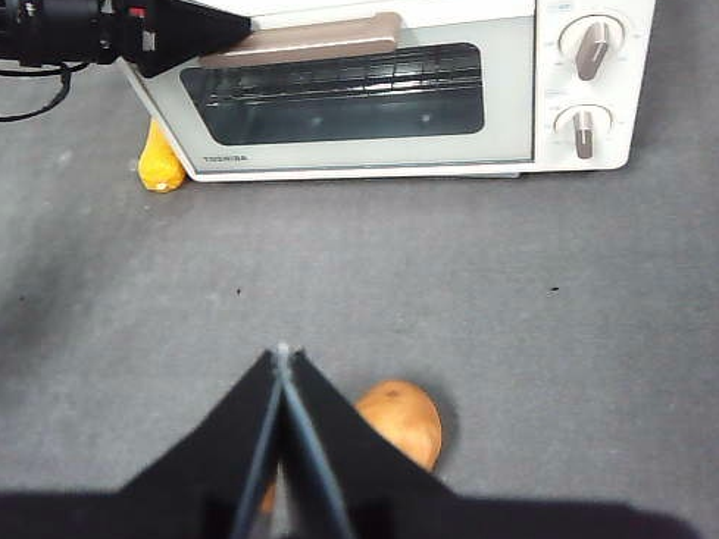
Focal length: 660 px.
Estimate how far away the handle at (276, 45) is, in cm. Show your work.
True size ≈ 12.5 cm
Edges: (210, 54), (399, 30)
Size in the image = √((399 − 210)² + (54 − 30)²) = 191 px
Distance from the camera = focal length × true size / size in the image = 660 × 12.5 / 191 = 43.2 cm
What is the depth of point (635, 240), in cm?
49.0
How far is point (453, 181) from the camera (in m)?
0.560
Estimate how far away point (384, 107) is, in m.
0.490
